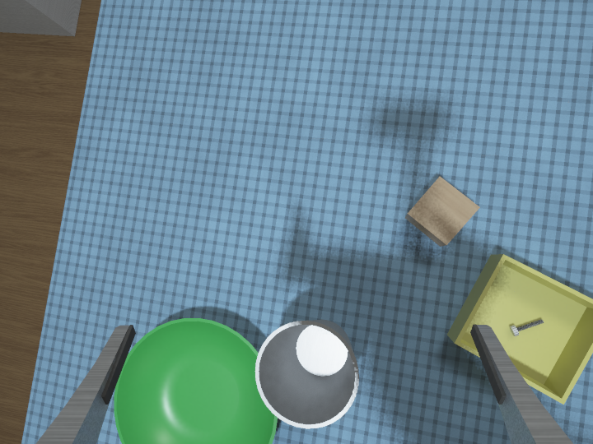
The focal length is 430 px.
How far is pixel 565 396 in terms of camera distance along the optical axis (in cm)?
34.5

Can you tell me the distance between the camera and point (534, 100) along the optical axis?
1.338ft

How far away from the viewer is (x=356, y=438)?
41.3 cm

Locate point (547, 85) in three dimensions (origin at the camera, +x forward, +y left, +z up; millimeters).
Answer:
(407, -235, 128)

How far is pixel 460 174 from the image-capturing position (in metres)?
0.415

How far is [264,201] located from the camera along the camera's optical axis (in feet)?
1.474

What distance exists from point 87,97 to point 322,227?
0.312 m

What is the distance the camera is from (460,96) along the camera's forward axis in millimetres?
421

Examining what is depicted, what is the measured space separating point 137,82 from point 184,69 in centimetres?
5.8

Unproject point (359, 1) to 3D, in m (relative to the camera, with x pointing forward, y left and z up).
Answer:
(0.448, -0.065, 0.228)

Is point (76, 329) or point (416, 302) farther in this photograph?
point (76, 329)

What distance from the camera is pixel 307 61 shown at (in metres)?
0.453

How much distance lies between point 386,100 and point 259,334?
268 mm

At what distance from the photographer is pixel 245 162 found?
45.7cm

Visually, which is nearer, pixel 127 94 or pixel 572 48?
pixel 572 48

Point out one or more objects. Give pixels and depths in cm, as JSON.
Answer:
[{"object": "cube", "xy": [441, 212], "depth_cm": 37.4}, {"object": "bolt", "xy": [523, 327], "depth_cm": 38.5}, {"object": "tray", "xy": [523, 304], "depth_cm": 39.2}, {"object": "cup", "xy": [307, 373], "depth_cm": 41.8}, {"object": "bowl", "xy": [191, 388], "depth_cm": 44.3}]

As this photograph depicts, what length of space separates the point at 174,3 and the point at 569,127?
0.429 metres

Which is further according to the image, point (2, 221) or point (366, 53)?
point (2, 221)
